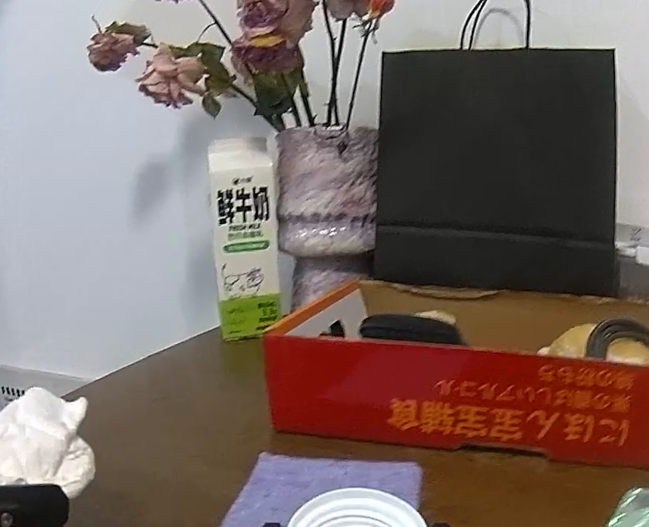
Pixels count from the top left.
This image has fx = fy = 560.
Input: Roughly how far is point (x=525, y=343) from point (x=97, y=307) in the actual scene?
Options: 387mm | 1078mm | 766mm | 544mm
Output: 766mm
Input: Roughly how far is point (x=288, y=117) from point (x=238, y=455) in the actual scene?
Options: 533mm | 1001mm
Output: 533mm
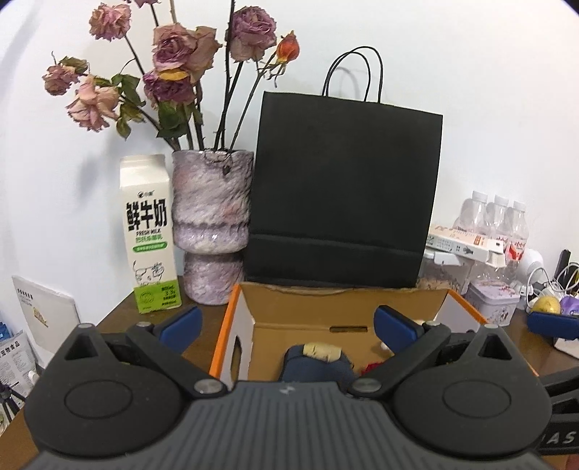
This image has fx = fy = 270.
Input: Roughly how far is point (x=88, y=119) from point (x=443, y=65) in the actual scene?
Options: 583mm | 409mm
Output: 583mm
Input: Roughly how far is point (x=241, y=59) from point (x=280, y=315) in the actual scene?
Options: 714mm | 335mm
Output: 335mm
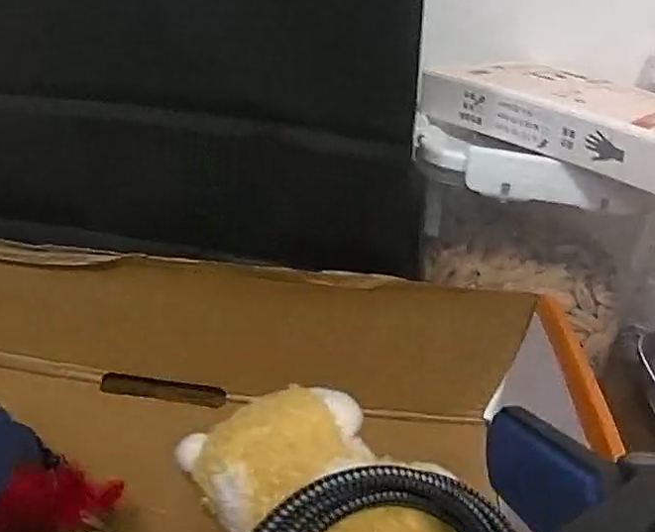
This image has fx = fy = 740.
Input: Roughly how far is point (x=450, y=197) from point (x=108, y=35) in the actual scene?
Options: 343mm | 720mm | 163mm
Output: 163mm
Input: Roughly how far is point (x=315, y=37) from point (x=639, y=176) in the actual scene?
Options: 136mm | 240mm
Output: 136mm
